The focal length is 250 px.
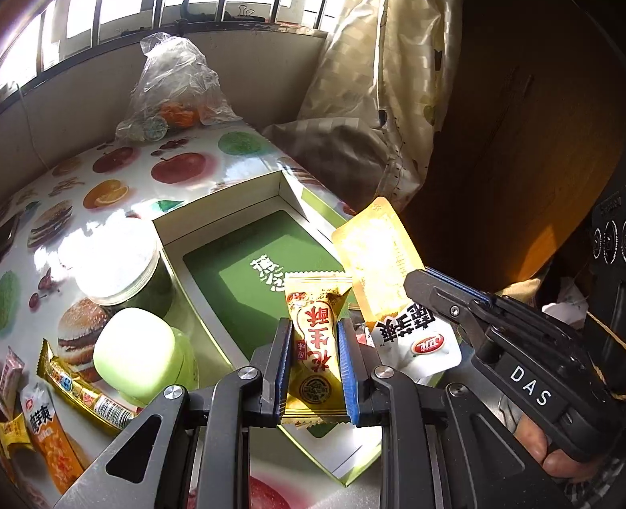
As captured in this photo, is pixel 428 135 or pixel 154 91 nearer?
pixel 154 91

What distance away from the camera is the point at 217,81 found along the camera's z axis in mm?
306

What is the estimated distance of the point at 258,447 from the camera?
4.86 inches

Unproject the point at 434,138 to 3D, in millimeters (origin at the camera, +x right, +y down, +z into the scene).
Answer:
(311, -301, 531)

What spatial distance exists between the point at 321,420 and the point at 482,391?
0.180 m

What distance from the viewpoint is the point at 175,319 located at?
16.8 cm

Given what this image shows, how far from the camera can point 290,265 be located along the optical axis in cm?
21.9

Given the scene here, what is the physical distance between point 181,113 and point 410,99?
0.488m

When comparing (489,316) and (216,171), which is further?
(216,171)

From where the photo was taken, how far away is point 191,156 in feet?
1.038

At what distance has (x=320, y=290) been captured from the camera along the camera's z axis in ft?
0.412

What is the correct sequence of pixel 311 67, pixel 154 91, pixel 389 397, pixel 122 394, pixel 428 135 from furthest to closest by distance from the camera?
pixel 311 67 → pixel 428 135 → pixel 154 91 → pixel 122 394 → pixel 389 397

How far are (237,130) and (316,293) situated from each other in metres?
0.379

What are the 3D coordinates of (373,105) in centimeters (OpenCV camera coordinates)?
(15.3, -38.1, 53.2)

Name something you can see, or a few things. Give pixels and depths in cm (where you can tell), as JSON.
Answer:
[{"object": "open green-lined box", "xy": [250, 250], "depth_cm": 22.2}, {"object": "curtain", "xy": [374, 94]}, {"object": "pale green container", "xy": [134, 350], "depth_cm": 9.2}, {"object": "white-lidded jar", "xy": [117, 262], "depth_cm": 12.5}, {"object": "yellow peanut-candy packet", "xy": [314, 347], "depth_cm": 10.5}, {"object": "clear plastic bag", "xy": [174, 87]}]

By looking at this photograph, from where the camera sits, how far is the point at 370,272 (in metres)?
0.157

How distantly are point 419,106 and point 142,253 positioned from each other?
0.600 metres

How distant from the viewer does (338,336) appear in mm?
109
